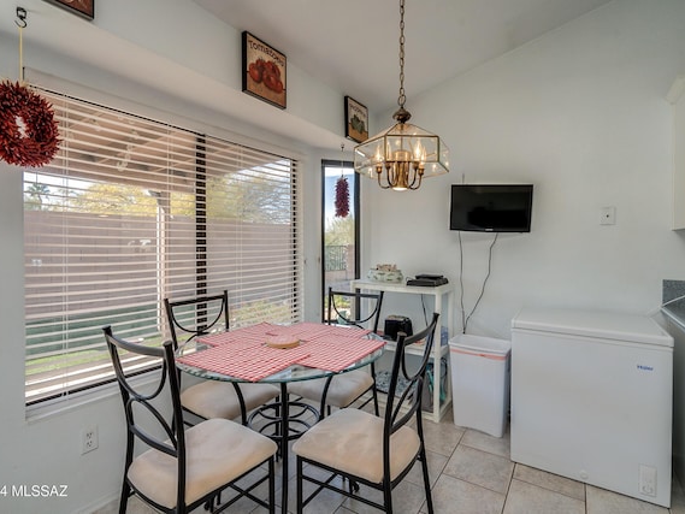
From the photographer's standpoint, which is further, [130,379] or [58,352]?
[130,379]

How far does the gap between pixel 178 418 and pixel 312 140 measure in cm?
232

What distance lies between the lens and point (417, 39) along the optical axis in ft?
7.76

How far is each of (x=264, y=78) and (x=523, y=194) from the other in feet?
6.32

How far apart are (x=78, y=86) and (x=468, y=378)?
282cm

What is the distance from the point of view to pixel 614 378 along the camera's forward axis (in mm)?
1869

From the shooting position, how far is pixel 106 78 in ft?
6.09

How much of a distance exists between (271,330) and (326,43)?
70.7 inches

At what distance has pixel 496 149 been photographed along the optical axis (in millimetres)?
2820

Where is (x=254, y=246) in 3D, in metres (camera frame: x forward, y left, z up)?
(2.80, 0.68, 0.08)

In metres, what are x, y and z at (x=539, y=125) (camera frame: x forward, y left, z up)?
(2.65, -1.46, 0.97)

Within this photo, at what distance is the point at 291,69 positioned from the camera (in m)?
2.41

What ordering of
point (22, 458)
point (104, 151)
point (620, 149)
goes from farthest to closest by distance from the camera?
point (620, 149)
point (104, 151)
point (22, 458)

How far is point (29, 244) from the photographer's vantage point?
5.40ft

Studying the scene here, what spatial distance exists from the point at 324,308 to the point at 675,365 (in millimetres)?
2315

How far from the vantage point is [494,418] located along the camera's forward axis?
242 centimetres

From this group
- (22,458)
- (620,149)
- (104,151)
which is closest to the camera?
(22,458)

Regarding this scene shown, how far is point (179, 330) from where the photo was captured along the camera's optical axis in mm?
2265

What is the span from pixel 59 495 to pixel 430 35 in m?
3.22

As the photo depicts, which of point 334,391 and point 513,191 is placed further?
point 513,191

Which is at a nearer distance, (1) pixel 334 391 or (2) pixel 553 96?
(1) pixel 334 391

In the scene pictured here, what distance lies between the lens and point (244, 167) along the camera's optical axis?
269 centimetres

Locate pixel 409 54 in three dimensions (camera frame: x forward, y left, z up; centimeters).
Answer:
(253, -47, 142)
